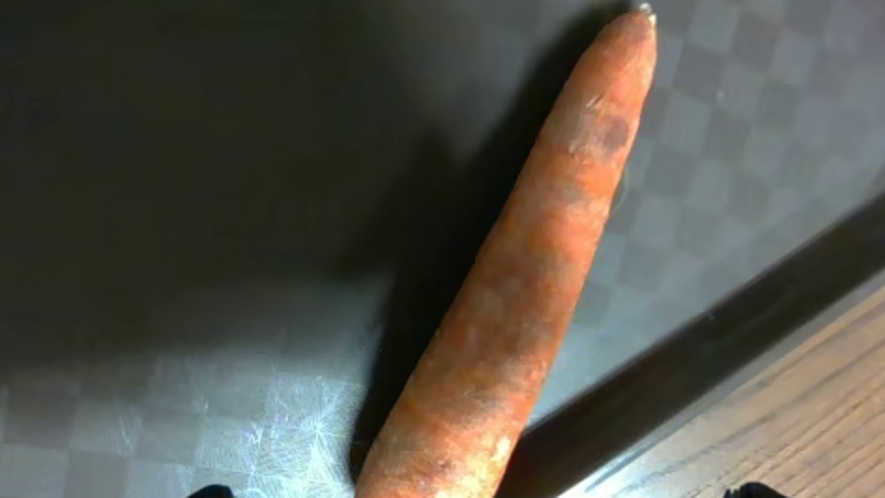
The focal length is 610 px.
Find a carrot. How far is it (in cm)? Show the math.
Location: (444, 444)
Endpoints: (471, 271), (570, 316)
Size in pixels = sqrt((570 - 471)^2 + (316 - 271)^2) = 109 px
True size ≈ 2.3 cm
Depth = focal length * true size / size in pixels = 610 * 2.3 / 109 = 12.9 cm
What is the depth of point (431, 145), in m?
0.135
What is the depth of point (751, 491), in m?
0.090
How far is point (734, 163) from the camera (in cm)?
15.6
